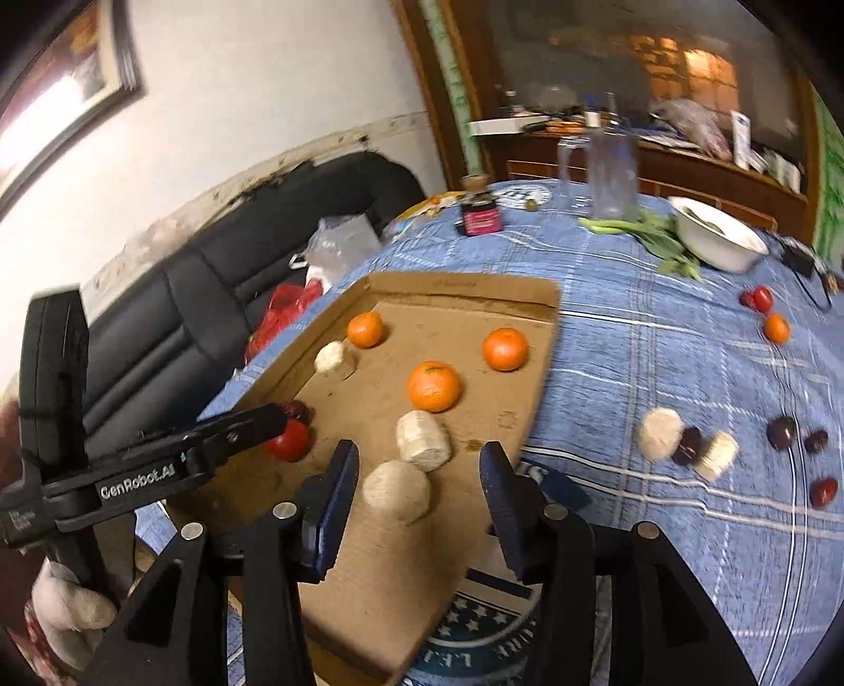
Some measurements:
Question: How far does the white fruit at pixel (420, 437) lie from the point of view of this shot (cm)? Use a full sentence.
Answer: Relative to the camera, the white fruit at pixel (420, 437) sits at a depth of 18.1 centimeters.

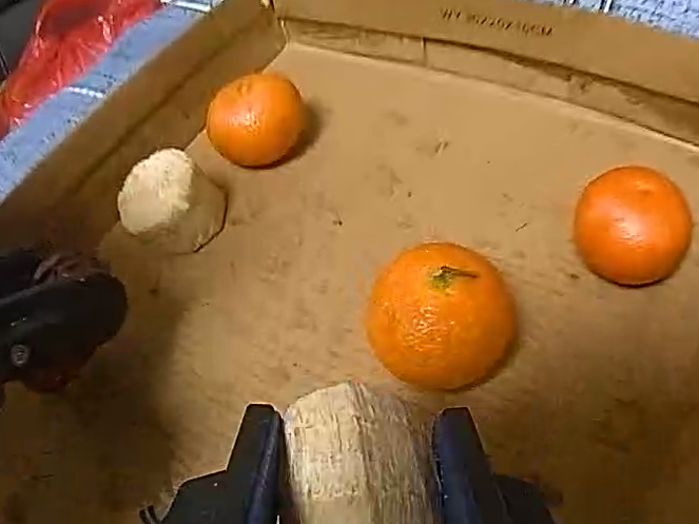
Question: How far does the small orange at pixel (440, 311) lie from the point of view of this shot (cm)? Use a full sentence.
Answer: Relative to the camera, the small orange at pixel (440, 311) sits at a depth of 14.5 centimeters.

